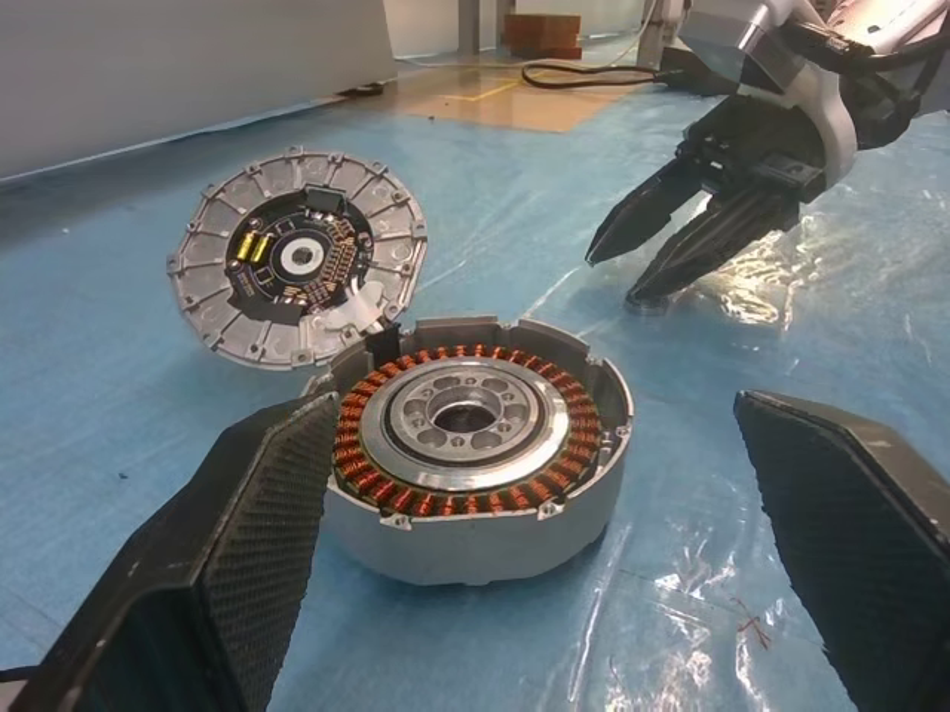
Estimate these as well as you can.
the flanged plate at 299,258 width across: 91 mm
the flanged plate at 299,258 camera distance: 214 mm
